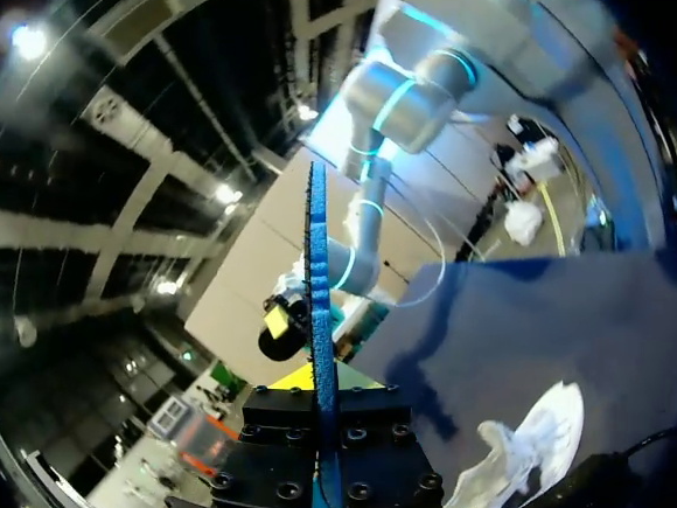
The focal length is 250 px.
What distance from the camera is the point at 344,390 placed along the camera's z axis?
0.081 meters

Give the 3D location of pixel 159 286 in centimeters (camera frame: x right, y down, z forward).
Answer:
(-536.6, 90.7, 594.8)

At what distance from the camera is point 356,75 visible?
342 mm

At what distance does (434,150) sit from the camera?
2.287 meters

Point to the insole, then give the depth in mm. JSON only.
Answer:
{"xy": [319, 286], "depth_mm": 82}

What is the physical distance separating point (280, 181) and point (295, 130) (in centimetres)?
493.3

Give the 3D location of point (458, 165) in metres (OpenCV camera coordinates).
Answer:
(1.291, -0.967, 2.321)

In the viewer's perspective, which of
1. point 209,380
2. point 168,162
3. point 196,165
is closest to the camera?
point 168,162

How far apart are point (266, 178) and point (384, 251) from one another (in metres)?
5.404

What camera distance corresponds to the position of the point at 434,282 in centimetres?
89.0

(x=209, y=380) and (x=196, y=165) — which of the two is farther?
(x=209, y=380)

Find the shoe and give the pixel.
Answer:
[522,451]

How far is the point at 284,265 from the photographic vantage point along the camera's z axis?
234.5 centimetres

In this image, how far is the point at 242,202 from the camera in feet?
21.497

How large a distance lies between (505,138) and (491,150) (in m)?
0.253

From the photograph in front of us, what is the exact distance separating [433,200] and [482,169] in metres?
0.817

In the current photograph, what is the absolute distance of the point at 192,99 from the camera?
332.0cm

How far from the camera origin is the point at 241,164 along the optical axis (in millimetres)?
5699

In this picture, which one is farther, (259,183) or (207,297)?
(259,183)
